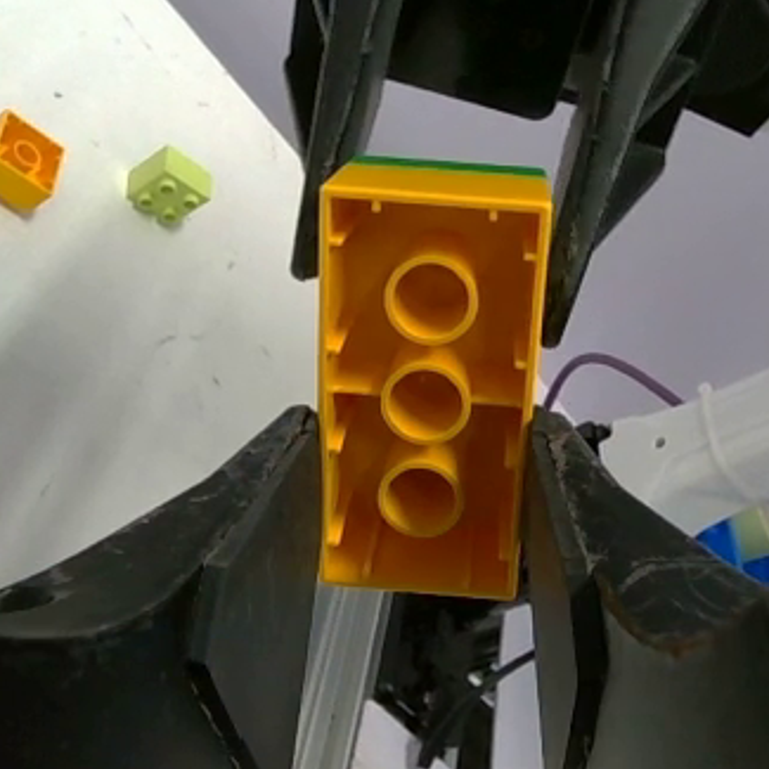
Am I right that the orange lego located at column 436, row 247 is wider than 0.51 inches? True or false?
true
Estimate the actual length of the orange lego located at column 436, row 247. Measure in inches.
2.6
What's the camera's distance to the orange lego located at column 436, row 247 (inches)?
5.2
